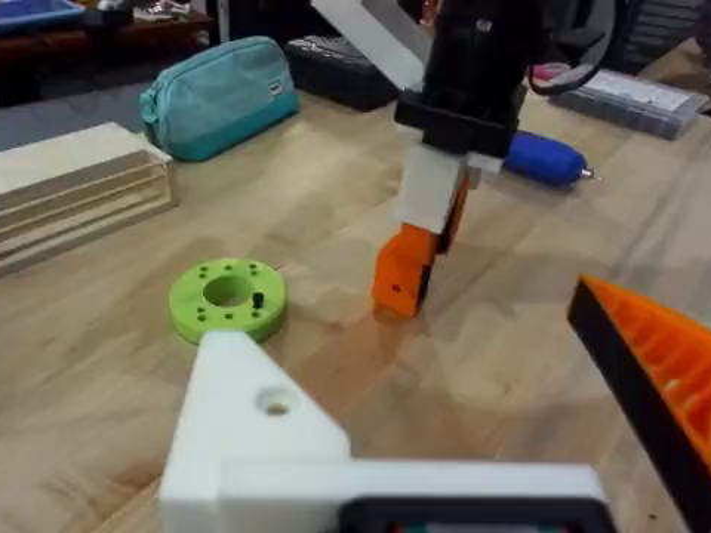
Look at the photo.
Prompt: When you look at this photo, can you tell me which of the two, the slatted wooden block at pixel (51, 193) or point (510, 120), is positioned farther away from the camera that took it?
Response: the slatted wooden block at pixel (51, 193)

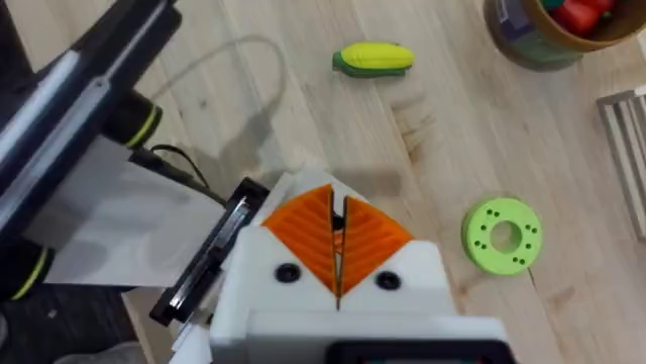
Prompt: When you look at this photo, can you tell me which of the two, point (47, 158) or point (214, 175), is positioned farther away from the camera that took it?
Response: point (214, 175)

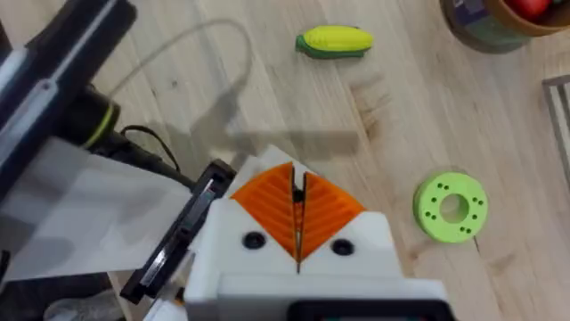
Prompt: When you look at this photo, can you tell me which of the two, point (524, 22) or the bucket at pixel (477, 32), is positioned farther away from the camera that took it?
Response: the bucket at pixel (477, 32)

